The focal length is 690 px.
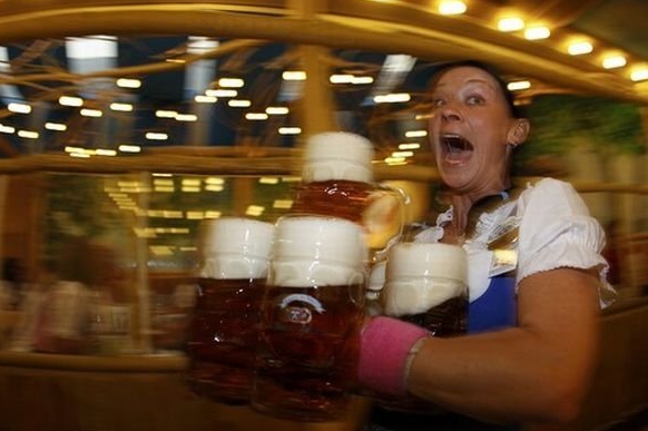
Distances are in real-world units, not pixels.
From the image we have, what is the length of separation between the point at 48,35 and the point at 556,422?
1521 mm

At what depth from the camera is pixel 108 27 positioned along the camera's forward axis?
1.76m

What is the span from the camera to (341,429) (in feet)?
6.53

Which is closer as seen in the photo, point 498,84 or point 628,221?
point 498,84

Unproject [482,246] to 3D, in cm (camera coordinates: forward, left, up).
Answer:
(110, -25, -5)

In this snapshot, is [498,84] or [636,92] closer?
[498,84]

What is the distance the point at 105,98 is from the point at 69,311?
0.66m

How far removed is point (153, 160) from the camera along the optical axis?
2.06m

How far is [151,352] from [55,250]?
0.42 m

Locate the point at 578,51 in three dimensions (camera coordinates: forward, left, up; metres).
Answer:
(4.48, -1.66, 1.07)

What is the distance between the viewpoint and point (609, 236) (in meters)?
3.08

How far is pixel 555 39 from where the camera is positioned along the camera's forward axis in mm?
4490

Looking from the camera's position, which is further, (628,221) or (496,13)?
(496,13)

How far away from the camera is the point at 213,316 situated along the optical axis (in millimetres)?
957

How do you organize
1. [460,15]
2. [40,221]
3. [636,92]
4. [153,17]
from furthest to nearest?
[460,15] > [636,92] > [40,221] > [153,17]

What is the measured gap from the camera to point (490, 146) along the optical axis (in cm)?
122

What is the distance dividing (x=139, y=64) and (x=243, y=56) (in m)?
0.33

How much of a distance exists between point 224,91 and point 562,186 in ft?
5.15

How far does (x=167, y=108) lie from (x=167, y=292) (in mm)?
607

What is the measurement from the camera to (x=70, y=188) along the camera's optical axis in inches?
81.6

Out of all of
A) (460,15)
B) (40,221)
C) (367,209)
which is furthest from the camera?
(460,15)

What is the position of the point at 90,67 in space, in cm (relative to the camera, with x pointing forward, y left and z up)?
(217, 72, 46)

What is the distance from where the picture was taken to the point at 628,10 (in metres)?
4.11
